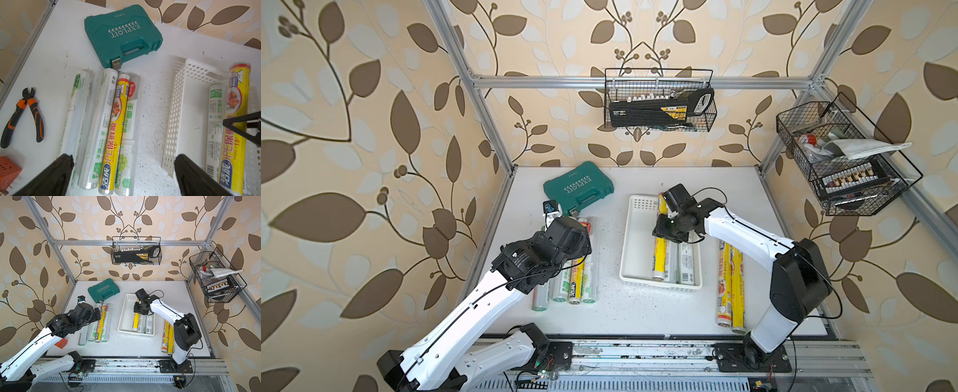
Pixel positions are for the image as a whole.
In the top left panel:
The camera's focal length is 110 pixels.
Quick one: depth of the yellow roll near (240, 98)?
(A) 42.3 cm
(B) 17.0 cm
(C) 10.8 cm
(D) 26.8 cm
(D) 26.8 cm

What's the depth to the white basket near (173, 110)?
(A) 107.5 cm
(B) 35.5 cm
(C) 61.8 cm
(B) 35.5 cm

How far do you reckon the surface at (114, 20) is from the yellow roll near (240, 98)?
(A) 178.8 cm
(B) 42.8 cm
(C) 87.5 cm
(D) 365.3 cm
(B) 42.8 cm

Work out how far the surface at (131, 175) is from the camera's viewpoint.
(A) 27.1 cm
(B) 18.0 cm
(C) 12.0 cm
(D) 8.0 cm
(A) 27.1 cm

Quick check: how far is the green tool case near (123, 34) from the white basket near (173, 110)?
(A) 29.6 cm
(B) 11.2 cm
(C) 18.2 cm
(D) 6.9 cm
(A) 29.6 cm

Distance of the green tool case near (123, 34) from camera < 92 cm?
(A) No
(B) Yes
(B) Yes

